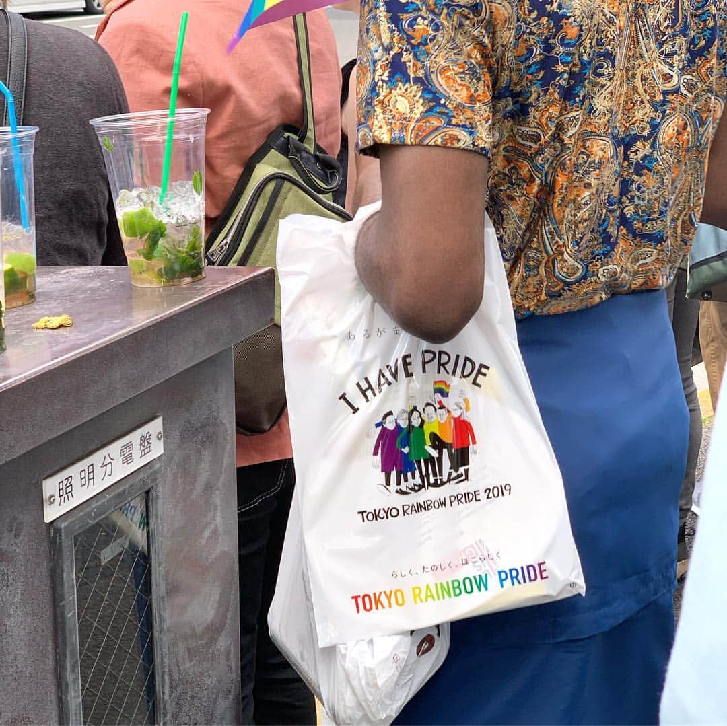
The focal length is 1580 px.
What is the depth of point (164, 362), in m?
1.221
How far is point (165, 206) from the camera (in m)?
1.349
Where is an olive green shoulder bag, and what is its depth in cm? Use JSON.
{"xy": [255, 241], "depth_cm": 170.3}
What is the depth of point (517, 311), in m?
1.388
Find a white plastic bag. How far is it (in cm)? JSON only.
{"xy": [379, 426], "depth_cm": 134.1}
